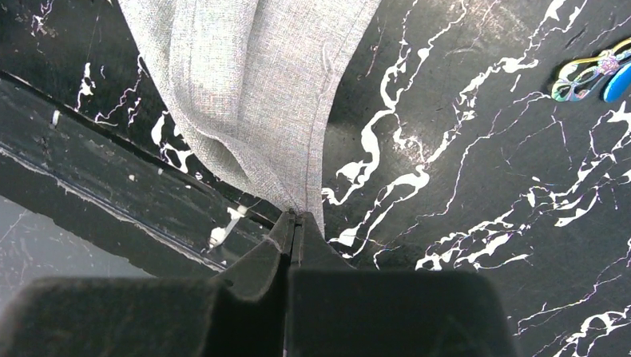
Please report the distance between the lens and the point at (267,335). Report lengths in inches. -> 2.2 in
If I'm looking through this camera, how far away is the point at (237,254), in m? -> 0.322 m
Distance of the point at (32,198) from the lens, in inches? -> 12.7 in
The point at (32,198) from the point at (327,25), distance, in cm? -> 31.8 cm
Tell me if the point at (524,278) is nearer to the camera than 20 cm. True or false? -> False
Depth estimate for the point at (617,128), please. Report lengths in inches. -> 9.0 in
